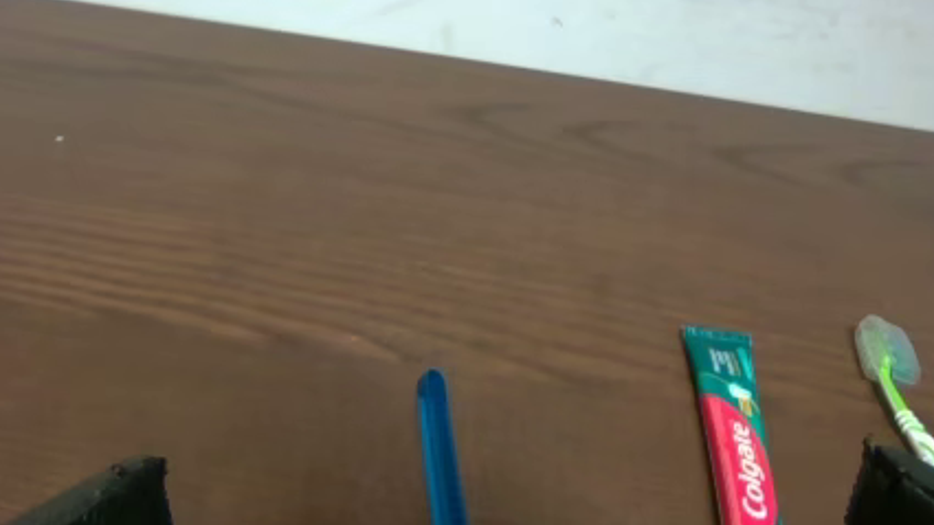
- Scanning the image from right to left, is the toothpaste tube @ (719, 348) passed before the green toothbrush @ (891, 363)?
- no
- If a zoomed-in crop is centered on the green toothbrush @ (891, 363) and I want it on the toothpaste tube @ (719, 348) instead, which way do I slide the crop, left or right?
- left
